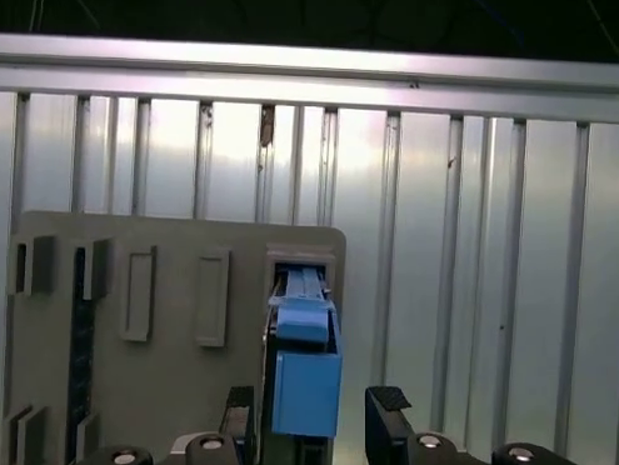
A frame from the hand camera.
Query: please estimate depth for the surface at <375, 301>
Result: The depth is 0.322 metres.
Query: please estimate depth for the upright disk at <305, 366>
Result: The depth is 0.160 metres.
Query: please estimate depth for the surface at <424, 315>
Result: The depth is 0.323 metres.
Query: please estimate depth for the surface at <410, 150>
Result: The depth is 0.317 metres.
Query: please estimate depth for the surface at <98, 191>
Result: The depth is 0.313 metres.
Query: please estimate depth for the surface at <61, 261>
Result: The depth is 0.304 metres.
